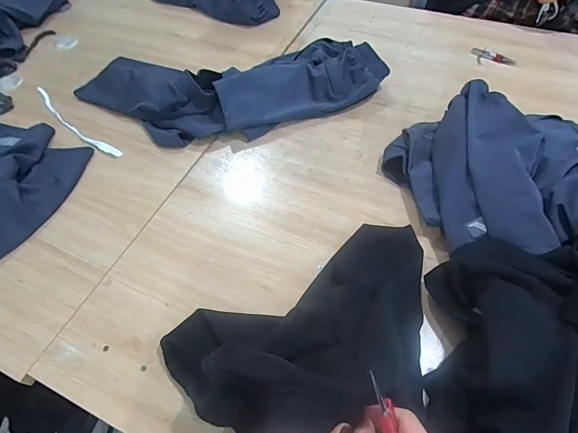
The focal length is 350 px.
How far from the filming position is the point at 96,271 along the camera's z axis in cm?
57.0

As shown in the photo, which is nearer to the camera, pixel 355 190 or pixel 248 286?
pixel 248 286

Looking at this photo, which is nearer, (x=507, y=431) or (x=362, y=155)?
(x=507, y=431)

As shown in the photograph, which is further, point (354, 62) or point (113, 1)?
point (113, 1)

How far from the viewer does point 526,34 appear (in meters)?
0.897

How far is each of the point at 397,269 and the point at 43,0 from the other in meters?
1.232

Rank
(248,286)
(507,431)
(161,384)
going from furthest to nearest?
(248,286) > (161,384) > (507,431)

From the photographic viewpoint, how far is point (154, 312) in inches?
20.44

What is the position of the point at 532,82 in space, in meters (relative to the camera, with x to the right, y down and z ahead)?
(0.552, -0.305, 0.792)

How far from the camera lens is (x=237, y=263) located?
56.8 centimetres

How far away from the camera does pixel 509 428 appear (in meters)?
0.339

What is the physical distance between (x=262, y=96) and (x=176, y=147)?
0.686 ft

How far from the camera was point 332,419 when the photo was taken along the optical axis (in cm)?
28.2

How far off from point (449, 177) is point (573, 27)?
75.7 cm

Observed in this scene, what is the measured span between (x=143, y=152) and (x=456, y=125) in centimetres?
60.0

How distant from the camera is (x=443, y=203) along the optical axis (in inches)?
21.94

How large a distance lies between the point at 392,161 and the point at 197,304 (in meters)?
0.414

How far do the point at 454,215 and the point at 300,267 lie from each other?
0.253 meters

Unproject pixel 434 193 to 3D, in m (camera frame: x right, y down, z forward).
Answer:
(0.243, -0.038, 0.582)

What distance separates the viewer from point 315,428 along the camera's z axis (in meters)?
0.275

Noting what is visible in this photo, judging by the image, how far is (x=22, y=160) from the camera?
0.670 meters

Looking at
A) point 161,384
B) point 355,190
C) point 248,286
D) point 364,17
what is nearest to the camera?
point 161,384

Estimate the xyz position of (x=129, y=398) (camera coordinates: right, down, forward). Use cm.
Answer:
(-20.9, 23.9, 45.9)
